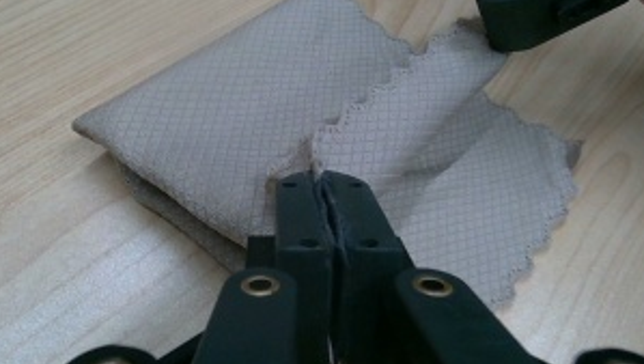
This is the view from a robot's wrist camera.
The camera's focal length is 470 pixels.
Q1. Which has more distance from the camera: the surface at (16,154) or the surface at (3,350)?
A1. the surface at (16,154)

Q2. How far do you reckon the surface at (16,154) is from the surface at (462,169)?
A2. 149 millimeters

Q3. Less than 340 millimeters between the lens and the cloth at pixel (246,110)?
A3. yep

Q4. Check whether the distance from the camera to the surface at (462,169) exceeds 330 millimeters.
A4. nope

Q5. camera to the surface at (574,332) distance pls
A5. 150 millimeters

